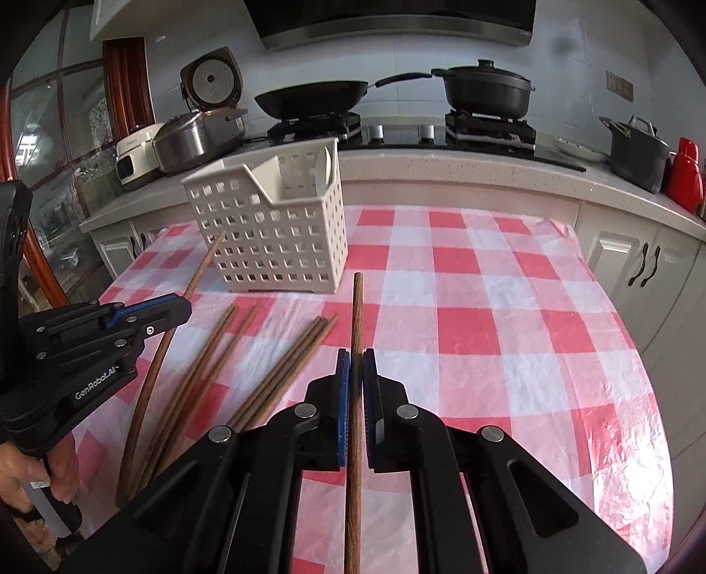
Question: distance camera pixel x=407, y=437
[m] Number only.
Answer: 0.072

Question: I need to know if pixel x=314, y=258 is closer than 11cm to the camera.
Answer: No.

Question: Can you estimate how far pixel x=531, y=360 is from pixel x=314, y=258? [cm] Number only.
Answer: 22.3

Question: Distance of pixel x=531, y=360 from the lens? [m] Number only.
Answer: 0.196

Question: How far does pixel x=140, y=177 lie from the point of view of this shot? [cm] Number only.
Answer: 72.2

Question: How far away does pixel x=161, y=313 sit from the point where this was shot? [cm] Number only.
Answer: 14.1

